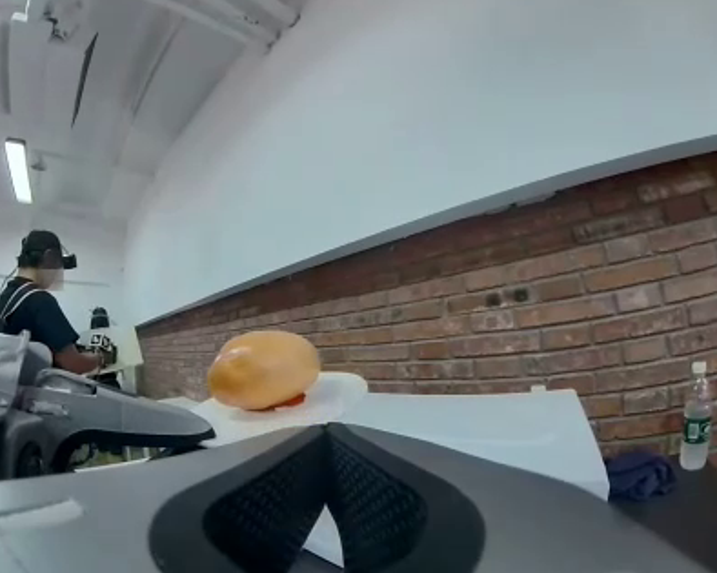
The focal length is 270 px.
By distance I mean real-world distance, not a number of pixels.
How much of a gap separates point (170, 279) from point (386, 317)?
1782 millimetres

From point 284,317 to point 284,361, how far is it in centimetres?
103.2

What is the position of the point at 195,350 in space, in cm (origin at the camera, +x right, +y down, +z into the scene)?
(-119.0, 47.4, 177.0)

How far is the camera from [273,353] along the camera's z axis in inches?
7.73

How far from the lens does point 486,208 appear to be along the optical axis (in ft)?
2.18

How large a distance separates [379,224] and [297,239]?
34.1 cm

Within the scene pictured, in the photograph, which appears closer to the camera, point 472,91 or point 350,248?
point 472,91

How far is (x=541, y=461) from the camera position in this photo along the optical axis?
22.5cm

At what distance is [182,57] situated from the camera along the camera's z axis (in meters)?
1.38

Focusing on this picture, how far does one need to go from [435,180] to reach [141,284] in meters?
3.15

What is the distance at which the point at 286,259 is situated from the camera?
984 millimetres

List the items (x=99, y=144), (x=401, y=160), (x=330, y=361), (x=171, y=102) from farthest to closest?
(x=99, y=144) → (x=171, y=102) → (x=330, y=361) → (x=401, y=160)

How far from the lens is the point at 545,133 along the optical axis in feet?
1.69

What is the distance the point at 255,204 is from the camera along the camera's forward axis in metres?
1.14

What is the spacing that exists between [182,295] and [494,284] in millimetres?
1779

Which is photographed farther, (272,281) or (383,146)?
(272,281)

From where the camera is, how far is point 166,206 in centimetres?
204.3

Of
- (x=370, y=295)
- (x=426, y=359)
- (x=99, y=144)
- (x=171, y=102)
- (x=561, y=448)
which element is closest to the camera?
(x=561, y=448)

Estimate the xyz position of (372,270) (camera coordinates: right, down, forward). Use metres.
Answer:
(0.047, -0.056, 0.934)

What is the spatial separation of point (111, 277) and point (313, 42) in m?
4.25

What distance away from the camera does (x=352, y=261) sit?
3.231 feet

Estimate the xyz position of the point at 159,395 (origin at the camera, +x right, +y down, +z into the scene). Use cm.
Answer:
(-209.6, 117.8, 234.4)
